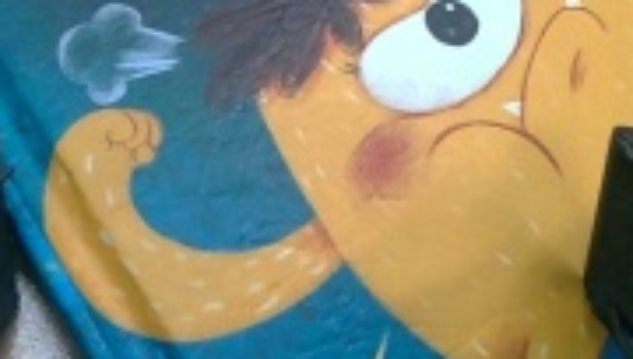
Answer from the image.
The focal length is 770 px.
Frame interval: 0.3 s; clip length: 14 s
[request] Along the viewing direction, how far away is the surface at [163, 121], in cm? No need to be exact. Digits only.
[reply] 10
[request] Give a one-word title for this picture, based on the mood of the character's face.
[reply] Grumpy
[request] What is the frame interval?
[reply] The frame interval is 0.3 s.
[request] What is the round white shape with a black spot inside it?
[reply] A cartoon eye
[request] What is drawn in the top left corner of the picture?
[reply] It is a small, pale puff of cloud with streaks trailing to its right.
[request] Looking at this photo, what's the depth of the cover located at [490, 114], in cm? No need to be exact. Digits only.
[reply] 11
